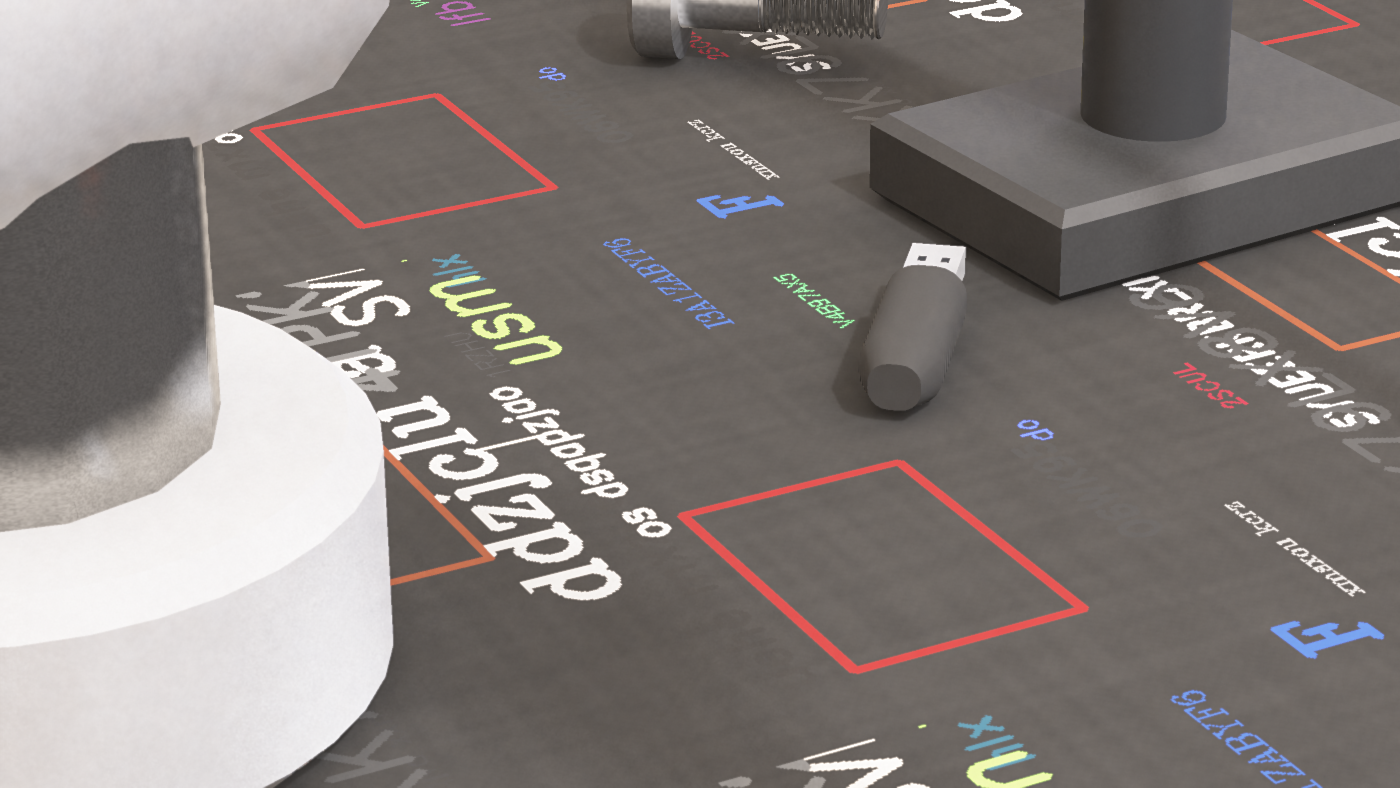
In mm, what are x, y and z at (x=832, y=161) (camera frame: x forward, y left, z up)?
(619, -22, 38)

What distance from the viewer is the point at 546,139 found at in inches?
24.77

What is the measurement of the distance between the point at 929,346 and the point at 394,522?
0.081 meters

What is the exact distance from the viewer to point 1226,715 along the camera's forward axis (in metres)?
0.458

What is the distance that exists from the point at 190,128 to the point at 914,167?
0.187 meters

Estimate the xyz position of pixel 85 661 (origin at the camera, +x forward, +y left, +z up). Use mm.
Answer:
(416, 68, -30)

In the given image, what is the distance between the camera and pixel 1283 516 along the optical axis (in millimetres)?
504

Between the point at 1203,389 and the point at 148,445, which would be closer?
the point at 148,445

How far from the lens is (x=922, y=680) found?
1.529 feet

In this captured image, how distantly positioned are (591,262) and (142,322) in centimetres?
16.2

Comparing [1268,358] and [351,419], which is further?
[1268,358]

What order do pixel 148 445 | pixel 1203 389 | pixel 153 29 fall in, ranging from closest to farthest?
1. pixel 153 29
2. pixel 148 445
3. pixel 1203 389

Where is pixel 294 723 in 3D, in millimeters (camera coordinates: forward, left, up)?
(438, 47, -39)

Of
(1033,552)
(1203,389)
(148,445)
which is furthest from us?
(1203,389)

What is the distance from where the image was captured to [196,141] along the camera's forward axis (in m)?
0.433

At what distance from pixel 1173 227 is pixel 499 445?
0.378 feet

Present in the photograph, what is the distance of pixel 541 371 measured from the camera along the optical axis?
1.796 ft

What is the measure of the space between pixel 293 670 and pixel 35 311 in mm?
52

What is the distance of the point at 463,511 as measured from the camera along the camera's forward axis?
1.667 ft

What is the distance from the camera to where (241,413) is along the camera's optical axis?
45.6cm

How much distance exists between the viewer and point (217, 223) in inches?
23.55

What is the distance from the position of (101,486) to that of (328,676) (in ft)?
0.116

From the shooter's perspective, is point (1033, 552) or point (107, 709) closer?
point (107, 709)
